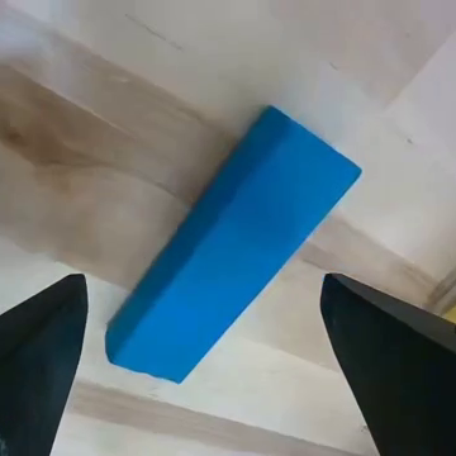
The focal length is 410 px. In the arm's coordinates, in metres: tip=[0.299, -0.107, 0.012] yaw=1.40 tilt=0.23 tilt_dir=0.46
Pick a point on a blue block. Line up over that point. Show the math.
Blue block: pixel (231, 243)
Where the gripper would land: (206, 264)
Error right in the picture ≈ 0.007 m
Error up in the picture ≈ 0.006 m
Picture right, in the arm's axes = (cos(yaw), sin(yaw)) = (cos(1.40), sin(1.40)) = (0.170, 0.985)
Picture up, in the arm's axes = (-sin(yaw), cos(yaw)) = (-0.985, 0.170)
Move = error right × picture right + error up × picture up = 0.007 × (0.170, 0.985) + 0.006 × (-0.985, 0.170) = (-0.005, 0.008) m
New position = tip + move = (0.299, -0.107) + (-0.005, 0.008) = (0.294, -0.099) m
Distance to move = √((-0.005)² + 0.008²) = 0.009 m
Already lined up (within 0.02 m)? 0.009 < 0.02, so yes
